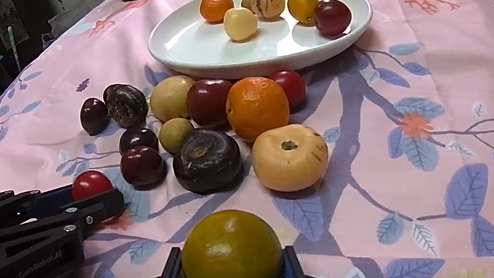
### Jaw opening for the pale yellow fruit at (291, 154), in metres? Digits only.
0.044

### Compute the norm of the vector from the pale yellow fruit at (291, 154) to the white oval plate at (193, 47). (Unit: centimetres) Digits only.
22.7

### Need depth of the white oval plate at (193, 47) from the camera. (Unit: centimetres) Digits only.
32.5

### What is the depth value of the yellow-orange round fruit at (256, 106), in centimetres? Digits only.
18.6

